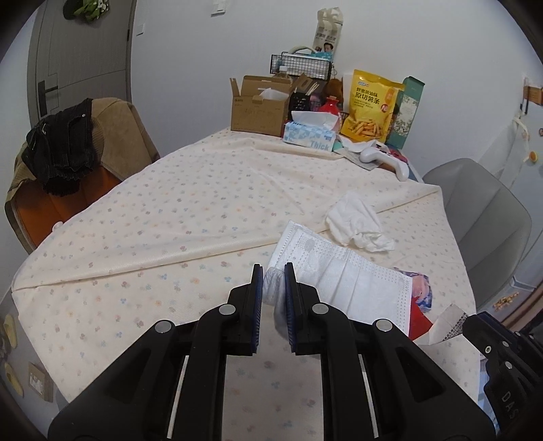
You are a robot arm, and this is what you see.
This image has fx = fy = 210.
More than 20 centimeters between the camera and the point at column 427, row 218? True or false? true
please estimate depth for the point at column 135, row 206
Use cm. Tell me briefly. I'd estimate 28.9 centimeters.
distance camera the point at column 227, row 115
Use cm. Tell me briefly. Estimated at 108.0 centimeters.
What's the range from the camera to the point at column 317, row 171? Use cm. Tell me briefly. The camera is 44.6 centimeters from the point at column 317, row 171.
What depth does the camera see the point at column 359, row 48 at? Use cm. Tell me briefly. Close to 65.6 centimeters.
